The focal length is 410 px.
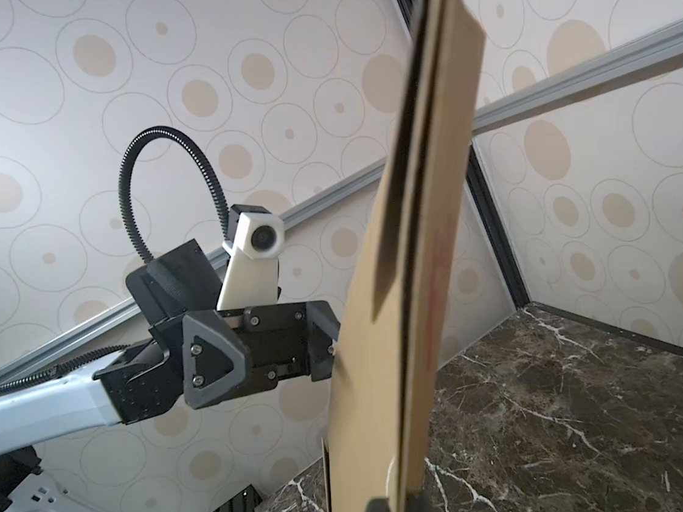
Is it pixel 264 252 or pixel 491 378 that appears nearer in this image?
pixel 264 252

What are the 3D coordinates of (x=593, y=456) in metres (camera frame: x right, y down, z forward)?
(0.339, 0.251, 0.490)

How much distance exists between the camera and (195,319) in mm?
308

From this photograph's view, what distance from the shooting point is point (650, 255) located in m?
0.580

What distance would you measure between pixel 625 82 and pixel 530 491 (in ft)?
1.713

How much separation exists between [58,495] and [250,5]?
74.6cm

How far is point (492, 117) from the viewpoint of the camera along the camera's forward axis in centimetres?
74.3

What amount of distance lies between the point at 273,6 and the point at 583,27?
1.757 ft

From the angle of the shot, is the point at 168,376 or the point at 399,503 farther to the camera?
the point at 168,376

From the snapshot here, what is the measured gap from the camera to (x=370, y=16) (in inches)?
33.18

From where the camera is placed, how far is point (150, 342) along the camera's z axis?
0.438m

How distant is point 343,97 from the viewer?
0.842m

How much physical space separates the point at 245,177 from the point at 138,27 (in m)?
0.269

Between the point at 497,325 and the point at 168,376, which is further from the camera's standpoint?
the point at 497,325

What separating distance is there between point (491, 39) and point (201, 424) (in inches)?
33.54

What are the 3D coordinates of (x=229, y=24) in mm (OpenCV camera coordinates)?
(-189, -379, 783)

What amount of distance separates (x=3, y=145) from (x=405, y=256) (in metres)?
0.853

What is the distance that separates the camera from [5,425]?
41.4 cm

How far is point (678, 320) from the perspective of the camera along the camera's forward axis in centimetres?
57.8

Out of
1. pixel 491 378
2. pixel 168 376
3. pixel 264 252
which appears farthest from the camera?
pixel 491 378

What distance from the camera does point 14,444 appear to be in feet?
1.371

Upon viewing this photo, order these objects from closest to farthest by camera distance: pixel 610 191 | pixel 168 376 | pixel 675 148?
pixel 168 376, pixel 675 148, pixel 610 191

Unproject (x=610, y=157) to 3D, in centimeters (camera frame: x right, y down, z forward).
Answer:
(40.8, -13.9, 57.6)
